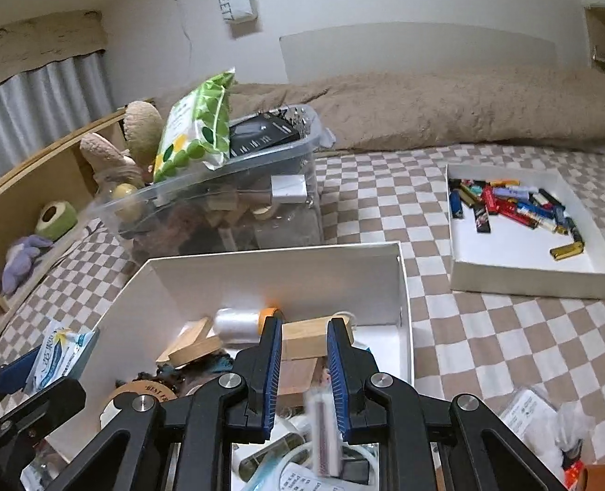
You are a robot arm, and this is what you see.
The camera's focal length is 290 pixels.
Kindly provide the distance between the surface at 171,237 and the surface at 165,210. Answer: It comes to 4.7 cm.
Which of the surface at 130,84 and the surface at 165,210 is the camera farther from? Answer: That's the surface at 130,84.
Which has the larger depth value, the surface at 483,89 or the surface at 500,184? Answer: The surface at 483,89 is further away.
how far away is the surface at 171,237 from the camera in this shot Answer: The depth is 39.7 cm.
